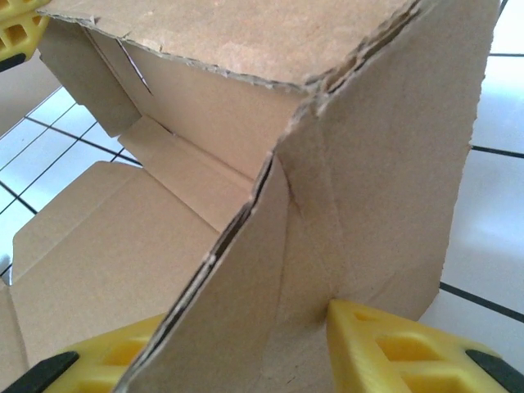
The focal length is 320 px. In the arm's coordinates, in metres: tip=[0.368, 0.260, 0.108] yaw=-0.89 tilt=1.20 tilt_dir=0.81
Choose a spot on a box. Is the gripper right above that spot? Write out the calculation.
Box: at (297, 131)
Where the gripper would land: (330, 385)
Gap right in the image ≈ 0.025 m (measured in the arm's xy plane; from this camera angle, the point appears left of the landing spot)
Gap up in the image ≈ 0.010 m
Image right, in the arm's axes = (cos(yaw), sin(yaw)) = (cos(-0.89), sin(-0.89)) = (0.629, -0.777)
Image up, in the arm's axes = (-sin(yaw), cos(yaw)) = (0.777, 0.629)
Move = gap right * image right + gap up * image up = 0.025 * (0.629, -0.777) + 0.010 * (0.777, 0.629) = (0.023, -0.013) m
New position = tip + move = (0.368, 0.260) + (0.023, -0.013) = (0.391, 0.247) m
Distance to move = sqrt(0.023^2 + (-0.013)^2) = 0.026 m
Lined up (within 0.02 m)? 0.026 >= 0.02, so no
